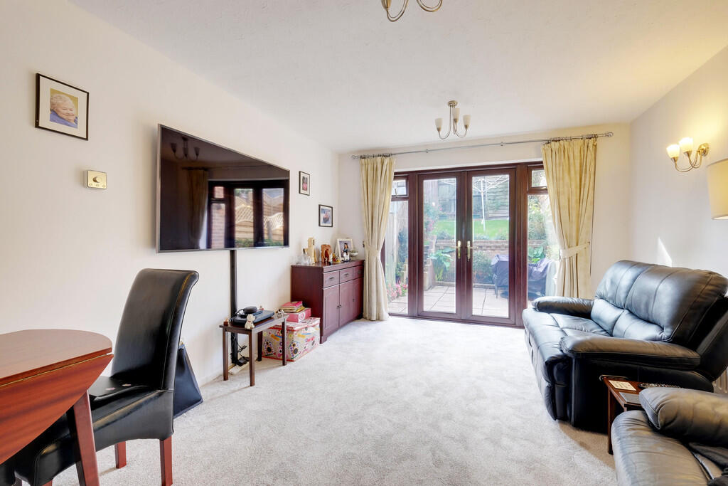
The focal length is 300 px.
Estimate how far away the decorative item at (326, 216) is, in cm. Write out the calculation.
Endpoints: (326, 205), (326, 227)
True span ≈ 30.7 cm
Span in the image = 227 - 205 = 22 px
Distance = focal length · true span / span in the image = 300 · 30.7 / 22 = 418.6 cm
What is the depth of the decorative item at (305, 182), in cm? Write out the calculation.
Endpoints: (304, 172), (304, 195)
True span ≈ 28.5 cm
Span in the image = 195 - 172 = 23 px
Distance = focal length · true span / span in the image = 300 · 28.5 / 23 = 371.7 cm
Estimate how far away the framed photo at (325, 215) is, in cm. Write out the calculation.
Endpoints: (326, 205), (326, 227)
True span ≈ 30.5 cm
Span in the image = 227 - 205 = 22 px
Distance = focal length · true span / span in the image = 300 · 30.5 / 22 = 415.9 cm
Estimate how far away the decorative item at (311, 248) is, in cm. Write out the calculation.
Endpoints: (310, 237), (312, 263)
True span ≈ 32.8 cm
Span in the image = √((312 - 310)² + (263 - 237)²) = 26 px
Distance = focal length · true span / span in the image = 300 · 32.8 / 26 = 378.5 cm
